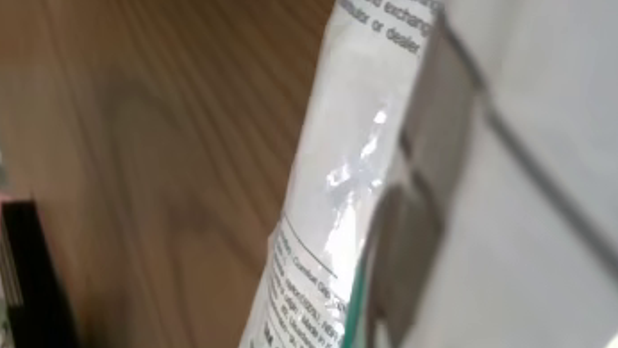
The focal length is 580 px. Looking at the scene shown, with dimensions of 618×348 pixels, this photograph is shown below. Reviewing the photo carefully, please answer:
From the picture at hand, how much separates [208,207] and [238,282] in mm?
29

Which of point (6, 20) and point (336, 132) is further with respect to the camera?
point (6, 20)

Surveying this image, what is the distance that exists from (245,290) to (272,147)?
0.143 feet

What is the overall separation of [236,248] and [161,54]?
0.282ft

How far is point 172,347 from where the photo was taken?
221mm

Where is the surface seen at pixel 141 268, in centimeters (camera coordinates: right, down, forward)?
(-6.8, 3.9, 24.7)

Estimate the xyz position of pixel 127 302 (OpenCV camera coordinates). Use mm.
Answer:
(-79, 57, 266)

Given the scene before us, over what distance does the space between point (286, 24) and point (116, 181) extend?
6.07 inches

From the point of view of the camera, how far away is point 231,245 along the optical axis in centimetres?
17.5

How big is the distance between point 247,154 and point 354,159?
0.205 ft

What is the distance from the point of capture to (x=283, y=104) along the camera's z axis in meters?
0.15

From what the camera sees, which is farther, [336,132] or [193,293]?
[193,293]

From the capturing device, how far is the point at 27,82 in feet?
1.49

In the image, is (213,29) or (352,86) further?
(213,29)

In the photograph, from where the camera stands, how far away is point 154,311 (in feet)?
0.78

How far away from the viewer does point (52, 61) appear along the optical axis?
14.94 inches

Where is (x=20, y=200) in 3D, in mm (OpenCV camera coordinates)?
(-230, 22, 498)

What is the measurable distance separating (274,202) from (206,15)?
0.07m

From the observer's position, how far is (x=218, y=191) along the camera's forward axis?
18.1 centimetres

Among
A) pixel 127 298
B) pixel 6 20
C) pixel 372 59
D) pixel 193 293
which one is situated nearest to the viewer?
pixel 372 59

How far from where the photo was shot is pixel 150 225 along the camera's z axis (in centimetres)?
23.5

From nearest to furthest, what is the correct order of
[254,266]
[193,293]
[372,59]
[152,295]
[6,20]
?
[372,59]
[254,266]
[193,293]
[152,295]
[6,20]

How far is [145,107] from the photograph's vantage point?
0.772ft
